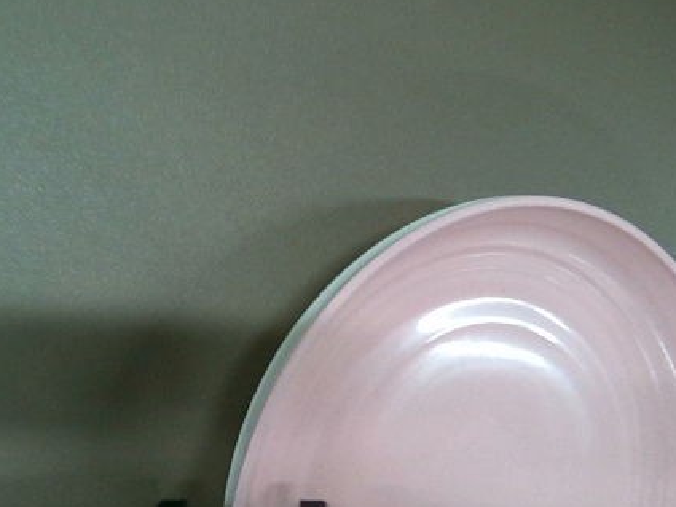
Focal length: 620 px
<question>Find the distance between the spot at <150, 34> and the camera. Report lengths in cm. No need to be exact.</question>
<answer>Roughly 17cm from the viewpoint.</answer>
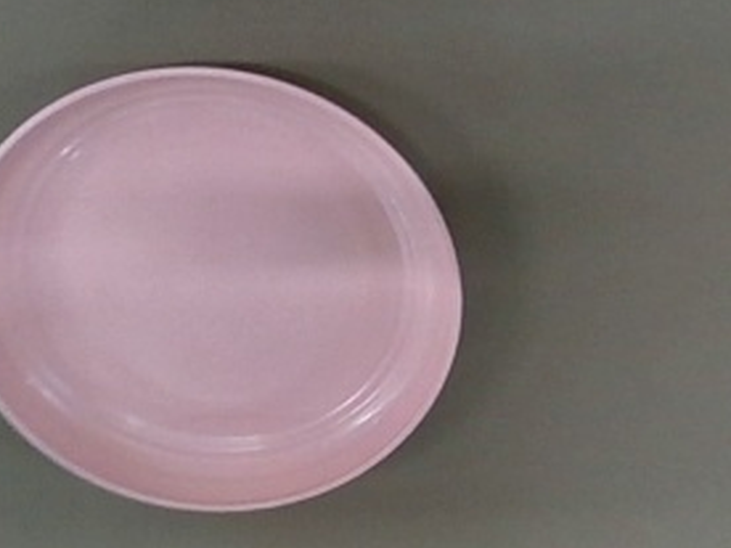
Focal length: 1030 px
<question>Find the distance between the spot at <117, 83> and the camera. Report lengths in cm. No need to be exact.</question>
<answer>Roughly 36cm from the viewpoint.</answer>
